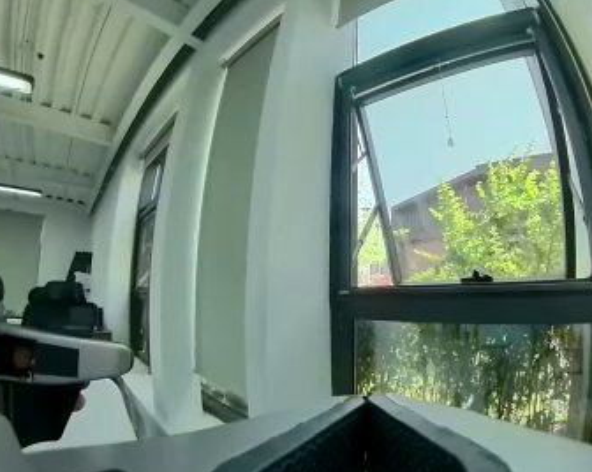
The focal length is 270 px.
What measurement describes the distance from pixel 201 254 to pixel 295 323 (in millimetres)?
843

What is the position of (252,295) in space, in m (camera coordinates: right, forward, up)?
(-0.110, 0.671, -0.145)

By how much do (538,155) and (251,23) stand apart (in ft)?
5.222

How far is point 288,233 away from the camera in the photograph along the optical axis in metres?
0.703

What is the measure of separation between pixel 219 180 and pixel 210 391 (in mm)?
1160

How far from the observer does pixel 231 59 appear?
1.596m

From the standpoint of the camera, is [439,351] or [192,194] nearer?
[439,351]

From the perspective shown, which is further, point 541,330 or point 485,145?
point 485,145

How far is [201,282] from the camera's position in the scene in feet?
4.344

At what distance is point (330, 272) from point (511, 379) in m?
0.612

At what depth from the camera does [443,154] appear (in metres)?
0.788

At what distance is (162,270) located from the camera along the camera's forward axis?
4.313 feet

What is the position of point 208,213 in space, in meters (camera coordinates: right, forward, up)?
(-0.438, 1.377, 0.112)

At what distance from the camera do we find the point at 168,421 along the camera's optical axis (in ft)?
3.839

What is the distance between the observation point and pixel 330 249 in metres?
0.825

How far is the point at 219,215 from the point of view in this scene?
128.6 cm

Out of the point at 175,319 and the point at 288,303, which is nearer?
the point at 288,303
